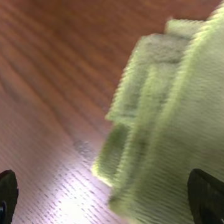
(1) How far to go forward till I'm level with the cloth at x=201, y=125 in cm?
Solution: 3.8 centimetres
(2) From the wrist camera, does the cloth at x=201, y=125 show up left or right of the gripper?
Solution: right
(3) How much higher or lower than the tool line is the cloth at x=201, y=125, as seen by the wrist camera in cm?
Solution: up 1.1 centimetres
